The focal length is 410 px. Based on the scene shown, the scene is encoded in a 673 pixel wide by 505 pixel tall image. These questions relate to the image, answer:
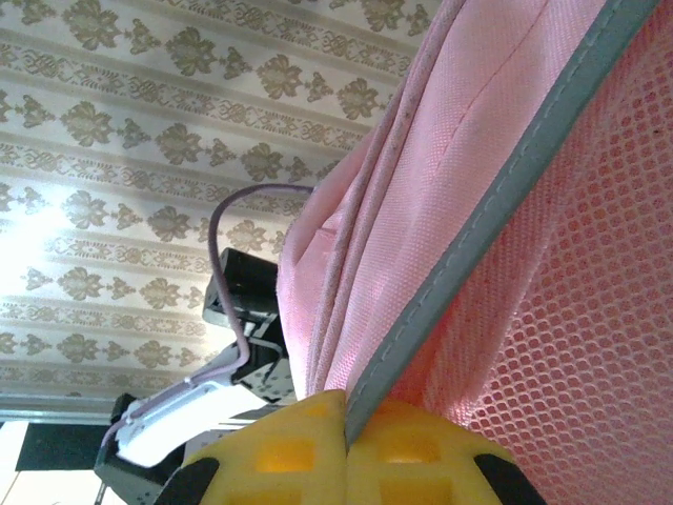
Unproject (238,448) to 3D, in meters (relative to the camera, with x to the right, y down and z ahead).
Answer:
(-0.017, 0.032, 0.066)

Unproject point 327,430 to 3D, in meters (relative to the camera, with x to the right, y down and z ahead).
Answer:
(-0.002, 0.031, 0.071)

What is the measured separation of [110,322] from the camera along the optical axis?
77.1 cm

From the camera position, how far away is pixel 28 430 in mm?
820

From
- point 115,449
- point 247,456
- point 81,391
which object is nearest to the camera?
point 247,456

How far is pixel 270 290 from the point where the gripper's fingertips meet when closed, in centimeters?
26.7

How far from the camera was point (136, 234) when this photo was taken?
713mm

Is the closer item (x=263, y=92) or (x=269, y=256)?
(x=263, y=92)

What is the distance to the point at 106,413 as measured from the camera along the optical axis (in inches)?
32.17

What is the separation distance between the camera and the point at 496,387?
0.10 meters

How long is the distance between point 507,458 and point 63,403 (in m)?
0.98

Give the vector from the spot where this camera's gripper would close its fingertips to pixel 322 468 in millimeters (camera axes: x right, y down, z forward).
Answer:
(-4, -4, -33)

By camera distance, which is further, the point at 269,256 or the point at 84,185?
the point at 269,256

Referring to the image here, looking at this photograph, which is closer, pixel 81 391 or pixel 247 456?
pixel 247 456

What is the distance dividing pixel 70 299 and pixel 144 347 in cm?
16.1

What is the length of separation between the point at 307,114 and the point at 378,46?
157mm

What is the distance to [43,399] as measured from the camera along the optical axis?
802mm

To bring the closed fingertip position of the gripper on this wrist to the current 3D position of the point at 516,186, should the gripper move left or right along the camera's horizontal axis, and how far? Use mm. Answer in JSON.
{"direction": "right", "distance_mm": 32}

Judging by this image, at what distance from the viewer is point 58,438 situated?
0.83m

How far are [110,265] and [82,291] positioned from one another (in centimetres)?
7.5

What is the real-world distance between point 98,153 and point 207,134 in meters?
0.17

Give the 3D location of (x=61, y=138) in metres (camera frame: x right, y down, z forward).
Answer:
(-0.430, -0.176, 0.627)

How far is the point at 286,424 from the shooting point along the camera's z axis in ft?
0.24

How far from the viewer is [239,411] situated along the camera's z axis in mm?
431

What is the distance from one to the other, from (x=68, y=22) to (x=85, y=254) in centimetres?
35.9

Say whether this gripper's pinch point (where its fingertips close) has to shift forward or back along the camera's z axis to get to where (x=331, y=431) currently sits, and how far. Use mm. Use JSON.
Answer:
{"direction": "back", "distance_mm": 23}

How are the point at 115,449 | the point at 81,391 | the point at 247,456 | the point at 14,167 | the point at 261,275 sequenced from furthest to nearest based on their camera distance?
the point at 81,391, the point at 14,167, the point at 115,449, the point at 261,275, the point at 247,456
